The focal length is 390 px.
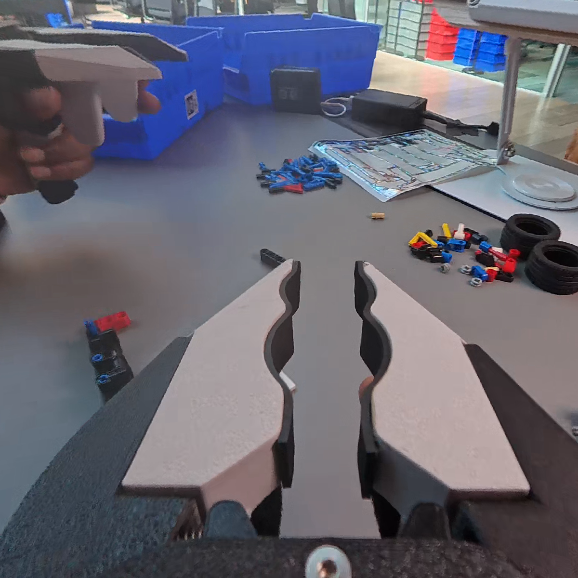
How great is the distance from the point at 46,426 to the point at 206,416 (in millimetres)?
176

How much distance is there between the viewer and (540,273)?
27.3cm

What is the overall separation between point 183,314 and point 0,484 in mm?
125

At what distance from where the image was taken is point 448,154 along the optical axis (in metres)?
0.48

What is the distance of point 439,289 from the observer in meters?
0.28

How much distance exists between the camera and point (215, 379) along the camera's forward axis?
8.5cm

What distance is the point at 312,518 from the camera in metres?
0.17

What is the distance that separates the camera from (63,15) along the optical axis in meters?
2.31

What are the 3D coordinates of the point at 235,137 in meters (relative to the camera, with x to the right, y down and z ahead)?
(-0.069, -0.205, 0.549)

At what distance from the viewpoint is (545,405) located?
7.89 inches

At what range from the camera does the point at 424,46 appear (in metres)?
4.67

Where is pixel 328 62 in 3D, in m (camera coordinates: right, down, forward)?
(0.073, -0.390, 0.682)

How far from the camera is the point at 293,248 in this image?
33.1 centimetres

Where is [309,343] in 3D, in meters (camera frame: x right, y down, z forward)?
(0.014, 0.035, 0.247)

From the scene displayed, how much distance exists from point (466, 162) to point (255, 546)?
0.50 metres
